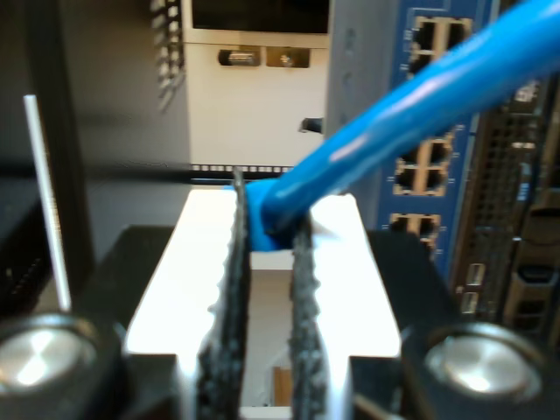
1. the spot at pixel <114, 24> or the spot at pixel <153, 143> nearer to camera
The spot at pixel <114, 24> is closer.
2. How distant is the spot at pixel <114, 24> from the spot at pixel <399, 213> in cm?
It's about 21 cm.
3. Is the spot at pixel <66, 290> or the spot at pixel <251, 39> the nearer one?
Should be the spot at pixel <66, 290>.
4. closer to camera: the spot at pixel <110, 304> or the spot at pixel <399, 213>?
The spot at pixel <110, 304> is closer.
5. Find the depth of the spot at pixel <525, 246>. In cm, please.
That's 29 cm.
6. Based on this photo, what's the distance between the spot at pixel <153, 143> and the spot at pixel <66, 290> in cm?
They're about 17 cm apart.
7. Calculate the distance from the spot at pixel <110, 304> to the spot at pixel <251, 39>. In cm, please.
I get 276 cm.
